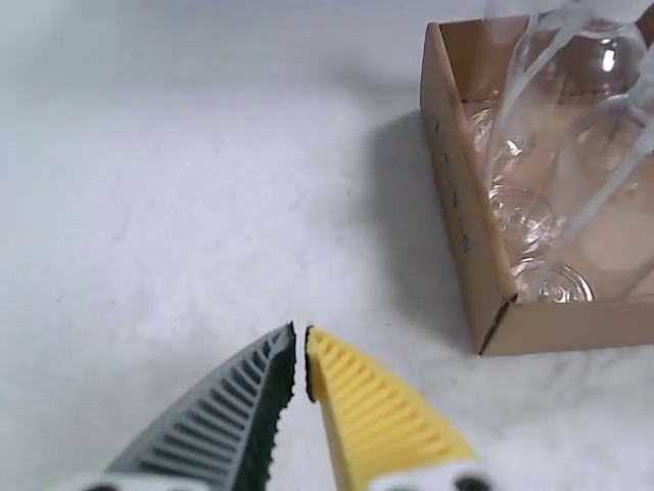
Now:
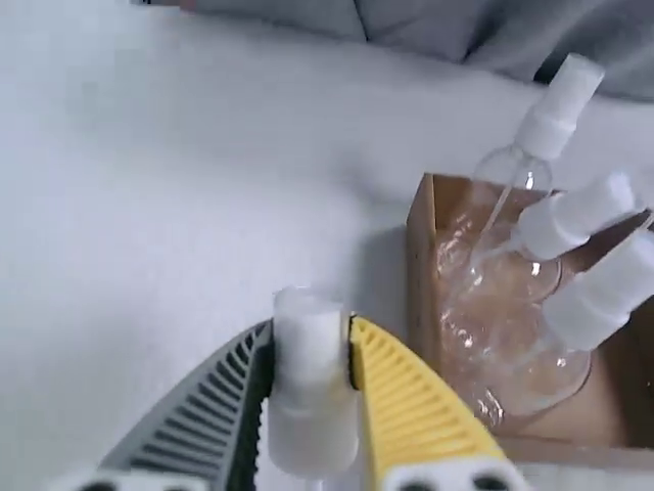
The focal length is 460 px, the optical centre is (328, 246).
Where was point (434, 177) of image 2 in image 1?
[441, 26]
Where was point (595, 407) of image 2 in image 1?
out of view
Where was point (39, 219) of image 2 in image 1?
out of view
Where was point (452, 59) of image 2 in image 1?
out of view
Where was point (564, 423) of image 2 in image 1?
out of view
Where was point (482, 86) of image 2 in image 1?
out of view
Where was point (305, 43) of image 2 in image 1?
out of view
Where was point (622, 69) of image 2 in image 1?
out of view
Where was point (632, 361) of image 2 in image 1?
out of view
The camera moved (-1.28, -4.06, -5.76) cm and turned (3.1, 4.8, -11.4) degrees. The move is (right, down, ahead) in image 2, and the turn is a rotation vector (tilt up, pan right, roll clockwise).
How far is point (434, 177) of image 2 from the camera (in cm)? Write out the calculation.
Match in image 1: (441, 26)
Lens distortion: small
With the camera's turn undone = (441, 26) rotated by (-3.1, -4.8, 11.4) degrees = (436, 81)
Disparity in y = 81 - 177 = -96 px
Pixels from centre = 81 - 246 = -165 px
Depth = (focal length * move down - pixels from centre * move ahead) / disparity = (460 * (-4.06) - (-165) * (-5.76)) / (-96) = (-1867.6 - 950.4) / (-96) = -2818 / (-96) = 29.4 cm
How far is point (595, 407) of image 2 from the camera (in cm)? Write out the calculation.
Match in image 1: out of view, so can't triangulate
Depth by eye ≈ 26.7 cm
